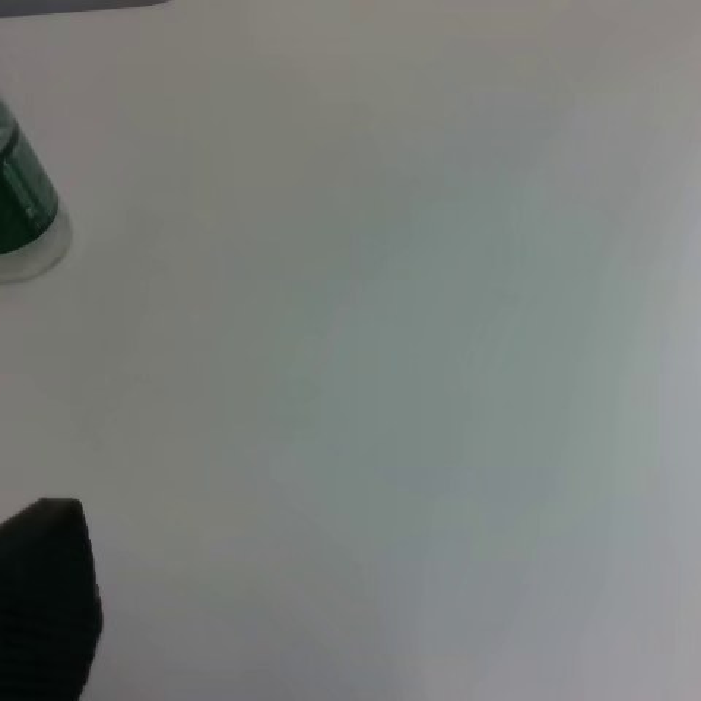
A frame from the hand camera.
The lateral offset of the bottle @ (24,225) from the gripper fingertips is 0.18 m to the left.
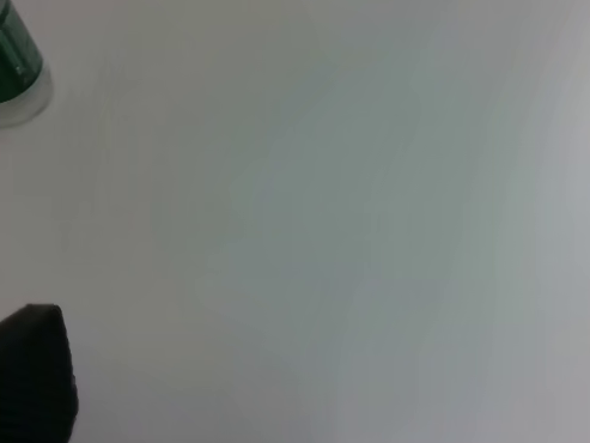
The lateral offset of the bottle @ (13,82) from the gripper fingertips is 0.18 m to the left.
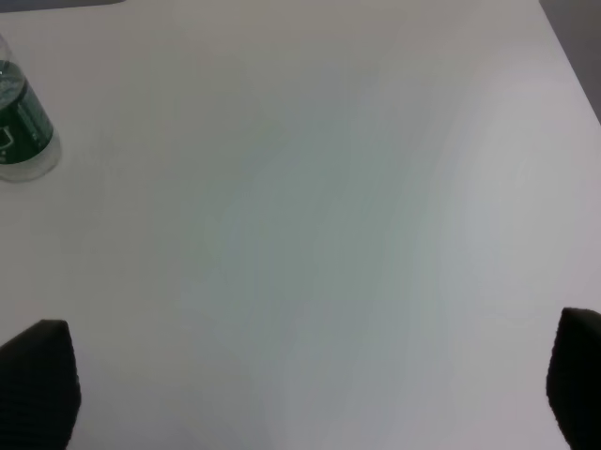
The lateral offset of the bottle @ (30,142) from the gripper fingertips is 0.17 m to the left.
